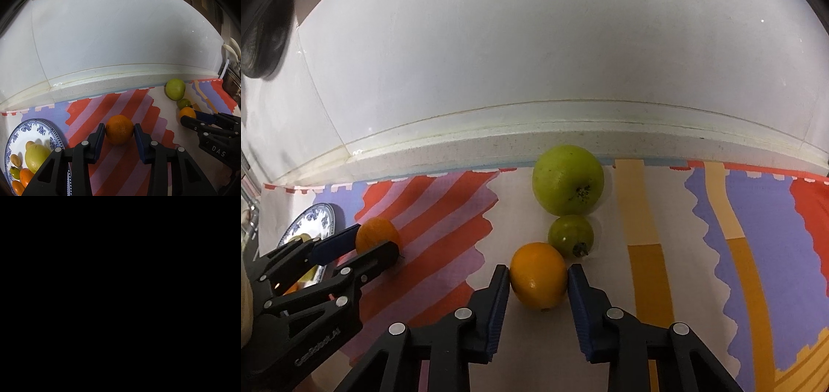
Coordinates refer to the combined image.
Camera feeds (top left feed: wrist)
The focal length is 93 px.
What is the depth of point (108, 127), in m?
0.110
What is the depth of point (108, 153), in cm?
11.6
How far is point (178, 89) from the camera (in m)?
0.161
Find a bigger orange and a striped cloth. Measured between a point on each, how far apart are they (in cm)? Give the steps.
Bigger orange: pixel (119, 129), depth ≈ 10.5 cm
Striped cloth: pixel (123, 105), depth ≈ 17.4 cm
Difference across the image ≈ 2.6 cm
Depth difference = 17.4 − 10.5 = 6.9 cm
Straight-line distance = √(difference across the image² + depth difference²) = √(2.6² + 6.9²) = 7.4 cm
